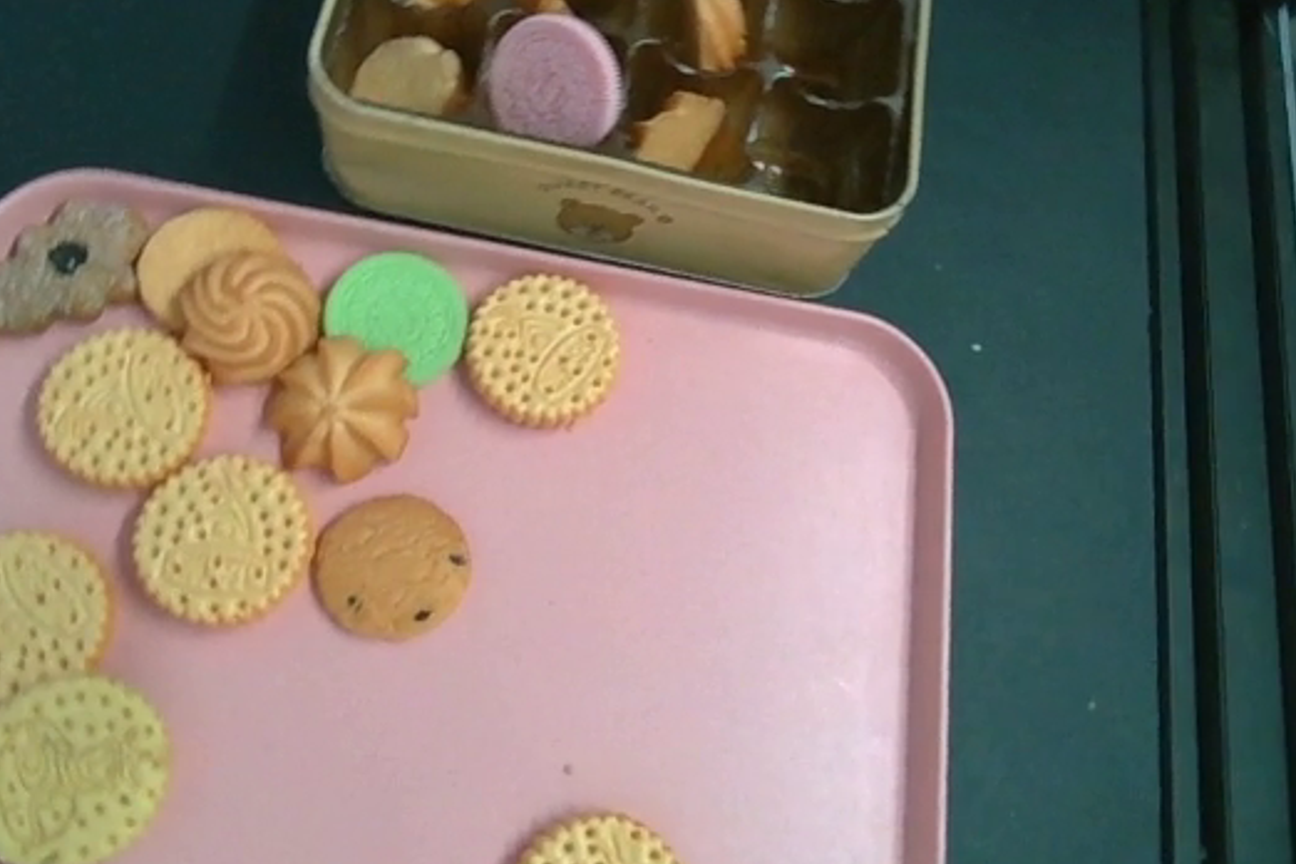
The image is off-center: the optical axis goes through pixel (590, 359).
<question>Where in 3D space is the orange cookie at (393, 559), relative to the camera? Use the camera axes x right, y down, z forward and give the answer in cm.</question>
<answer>(-5.6, 5.7, 30.7)</answer>
